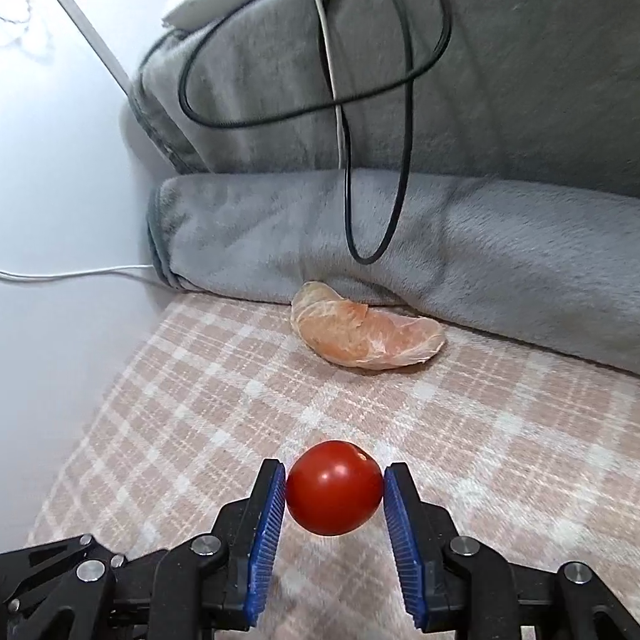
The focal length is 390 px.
Relative to the larger red tomato at (335, 483), the peeled orange segment at (350, 334) in camera depth is farther.
The answer for where the peeled orange segment at (350, 334) is vertically in the image relative to the larger red tomato at (335, 483) is up.
